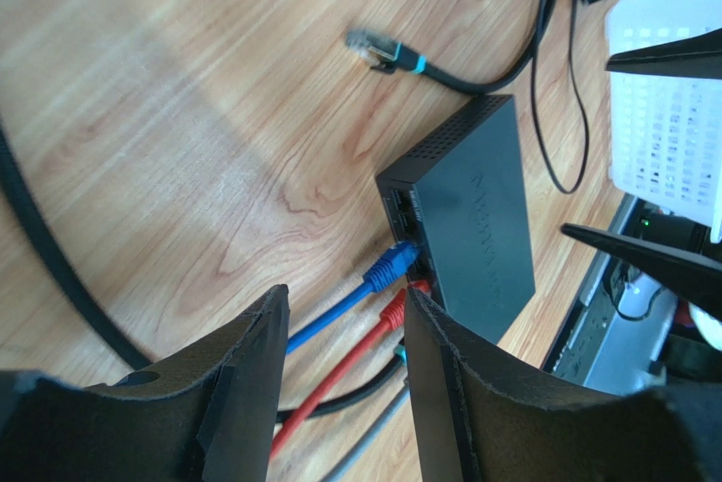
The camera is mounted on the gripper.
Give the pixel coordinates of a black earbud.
The camera can't see the black earbud from here.
Give the pixel coordinates of a teal-banded plug.
(x=386, y=50)
